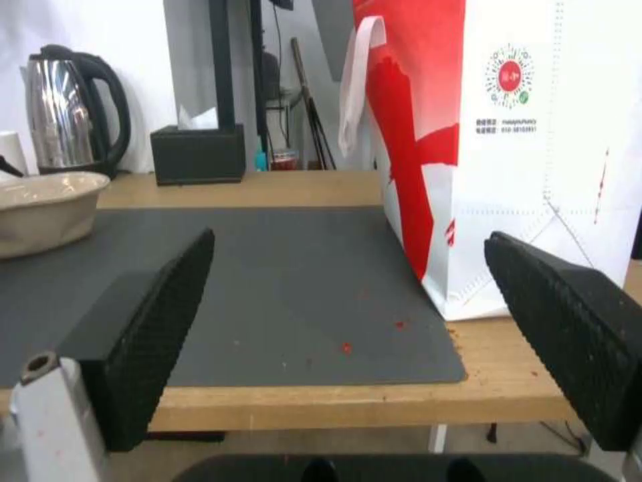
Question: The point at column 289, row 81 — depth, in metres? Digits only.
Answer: 2.852

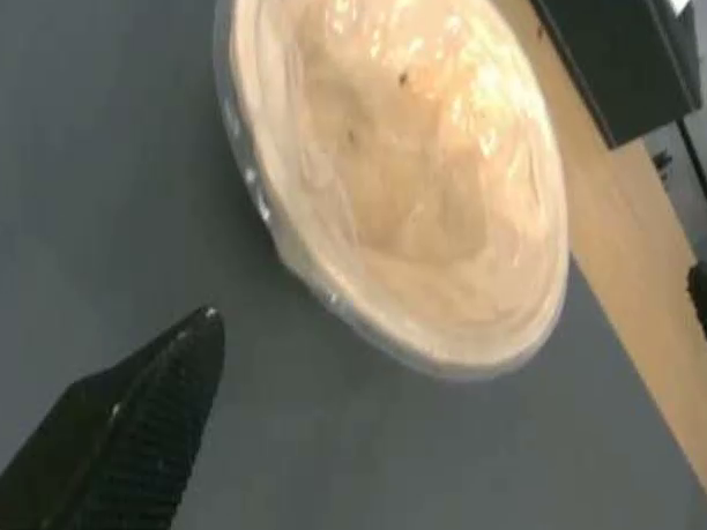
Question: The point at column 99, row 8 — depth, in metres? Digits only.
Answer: 0.205

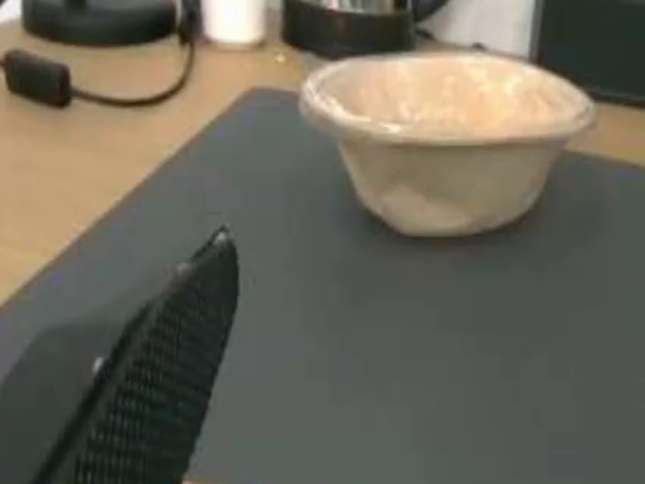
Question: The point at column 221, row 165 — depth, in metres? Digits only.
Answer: 0.537

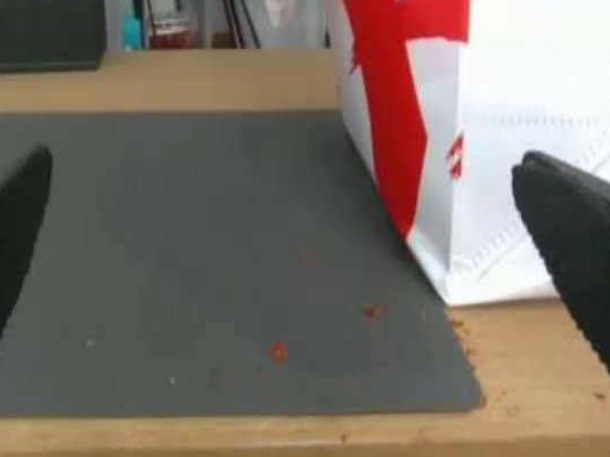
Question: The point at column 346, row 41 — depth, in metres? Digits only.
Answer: 0.403

